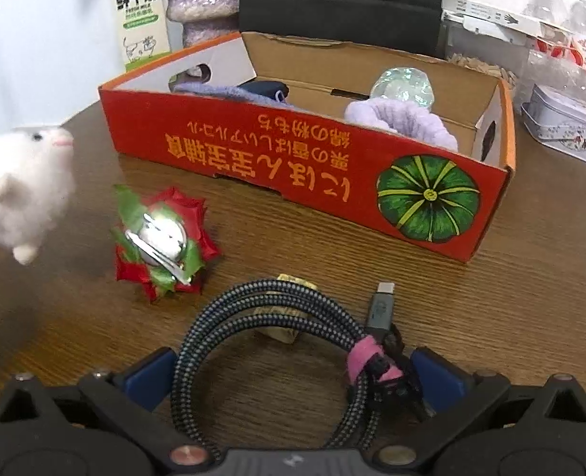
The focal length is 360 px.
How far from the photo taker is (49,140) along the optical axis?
127 mm

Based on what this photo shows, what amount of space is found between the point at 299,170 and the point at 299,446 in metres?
0.159

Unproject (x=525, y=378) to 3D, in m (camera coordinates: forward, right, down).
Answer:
(0.145, 0.122, 0.071)

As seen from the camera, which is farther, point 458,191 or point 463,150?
point 463,150

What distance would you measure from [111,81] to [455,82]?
344 mm

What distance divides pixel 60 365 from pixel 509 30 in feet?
1.646

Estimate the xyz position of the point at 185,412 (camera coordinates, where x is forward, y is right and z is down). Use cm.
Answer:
(11.2, -3.9, 6.2)

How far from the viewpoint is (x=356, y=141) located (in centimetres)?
18.7

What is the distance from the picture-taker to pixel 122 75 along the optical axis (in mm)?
287

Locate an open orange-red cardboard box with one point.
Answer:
[294, 158]

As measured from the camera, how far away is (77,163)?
1.026 ft

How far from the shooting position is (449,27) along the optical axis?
338 mm

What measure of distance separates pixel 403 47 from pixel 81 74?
732 millimetres

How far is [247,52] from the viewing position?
16.81 inches

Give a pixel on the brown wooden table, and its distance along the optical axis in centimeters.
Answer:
(556, 285), 19.0 centimeters

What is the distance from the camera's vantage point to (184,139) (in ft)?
0.839

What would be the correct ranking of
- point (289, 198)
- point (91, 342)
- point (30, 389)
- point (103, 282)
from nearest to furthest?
point (30, 389) → point (91, 342) → point (103, 282) → point (289, 198)

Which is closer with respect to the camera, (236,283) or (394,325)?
(394,325)

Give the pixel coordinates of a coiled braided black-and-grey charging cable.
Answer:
[274, 344]

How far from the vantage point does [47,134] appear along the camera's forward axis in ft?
0.427
